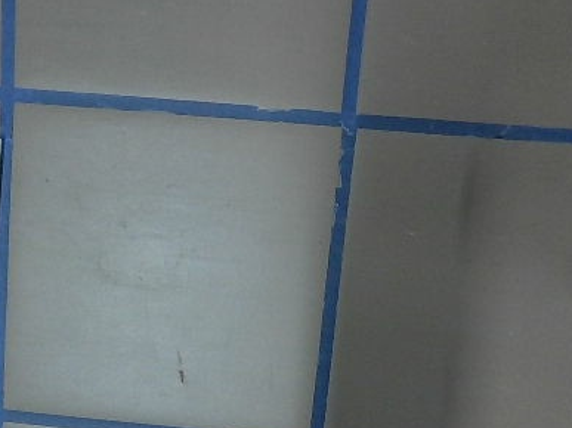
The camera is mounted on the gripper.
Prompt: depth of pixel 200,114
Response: 47.6 centimetres.

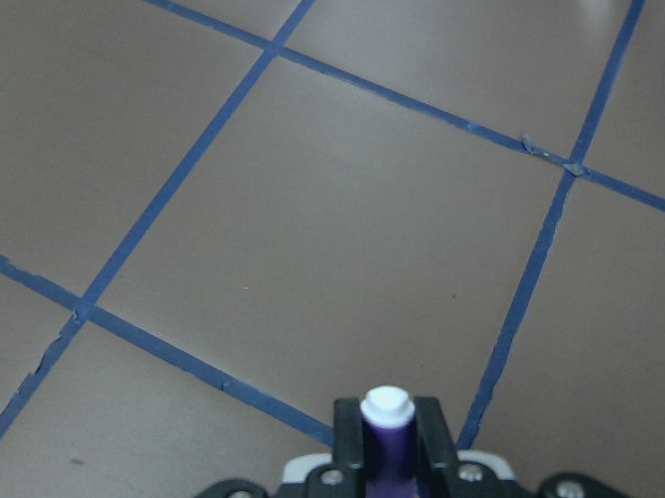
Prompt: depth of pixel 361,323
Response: 32.8 centimetres.

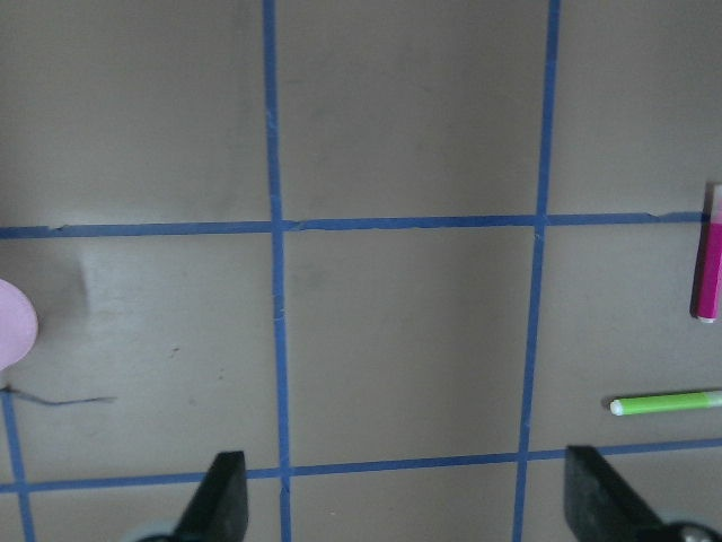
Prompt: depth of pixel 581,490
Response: 13.4 centimetres.

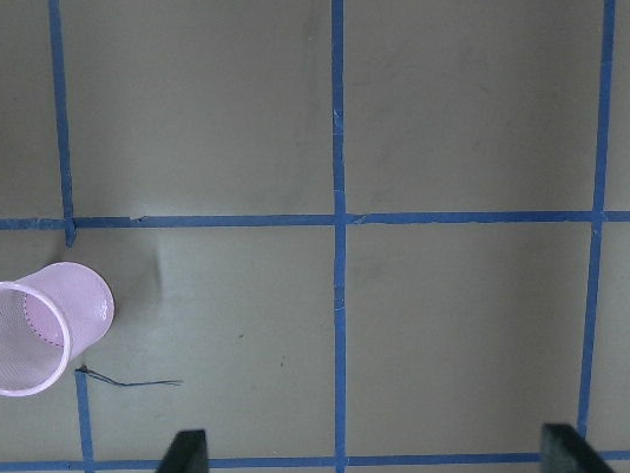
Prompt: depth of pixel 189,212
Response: 50.4 centimetres.

